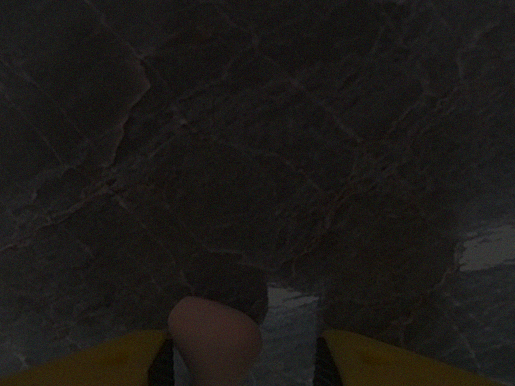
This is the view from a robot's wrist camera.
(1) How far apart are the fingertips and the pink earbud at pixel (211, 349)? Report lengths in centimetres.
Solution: 0.7 cm.
